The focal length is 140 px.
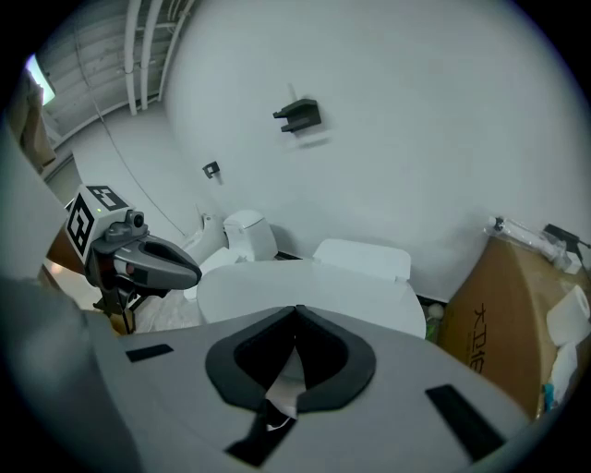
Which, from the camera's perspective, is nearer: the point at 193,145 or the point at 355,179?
the point at 355,179

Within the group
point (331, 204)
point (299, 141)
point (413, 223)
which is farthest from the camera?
point (331, 204)

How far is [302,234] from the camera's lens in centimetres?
102.3

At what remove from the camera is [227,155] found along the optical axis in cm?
99.4

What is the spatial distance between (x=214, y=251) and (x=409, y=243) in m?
1.884

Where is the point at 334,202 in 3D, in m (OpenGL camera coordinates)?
(0.202, 0.185, -0.692)

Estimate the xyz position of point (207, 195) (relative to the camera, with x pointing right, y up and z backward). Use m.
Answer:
(-1.365, 0.672, -1.906)

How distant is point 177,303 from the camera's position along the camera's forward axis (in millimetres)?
1281

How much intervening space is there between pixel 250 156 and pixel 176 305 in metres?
1.785

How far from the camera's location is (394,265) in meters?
0.454

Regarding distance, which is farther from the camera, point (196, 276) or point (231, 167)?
point (231, 167)

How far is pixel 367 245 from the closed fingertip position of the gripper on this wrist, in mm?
570

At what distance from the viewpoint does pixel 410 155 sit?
361 millimetres

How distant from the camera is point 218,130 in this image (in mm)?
866

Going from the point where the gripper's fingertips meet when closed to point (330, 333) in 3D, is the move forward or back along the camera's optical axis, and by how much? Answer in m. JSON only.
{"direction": "back", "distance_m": 0.039}

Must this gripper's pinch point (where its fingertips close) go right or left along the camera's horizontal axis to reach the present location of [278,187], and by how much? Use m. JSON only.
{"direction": "left", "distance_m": 0.104}

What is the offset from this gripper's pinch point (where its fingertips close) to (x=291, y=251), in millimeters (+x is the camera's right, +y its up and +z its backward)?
(-32, -68, -1185)

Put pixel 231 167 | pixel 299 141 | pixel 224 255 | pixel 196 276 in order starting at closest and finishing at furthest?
pixel 196 276, pixel 299 141, pixel 224 255, pixel 231 167

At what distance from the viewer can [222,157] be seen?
3.463ft

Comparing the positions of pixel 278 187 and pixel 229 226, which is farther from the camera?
pixel 229 226

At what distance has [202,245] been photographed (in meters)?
1.506

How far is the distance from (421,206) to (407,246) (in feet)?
0.698

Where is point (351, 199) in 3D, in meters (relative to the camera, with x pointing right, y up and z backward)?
(0.264, 0.188, -0.622)

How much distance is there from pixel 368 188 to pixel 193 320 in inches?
67.76

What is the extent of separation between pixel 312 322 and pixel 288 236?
1.084m

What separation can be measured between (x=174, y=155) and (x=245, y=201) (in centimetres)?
171.1

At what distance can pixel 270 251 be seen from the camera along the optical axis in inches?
39.16
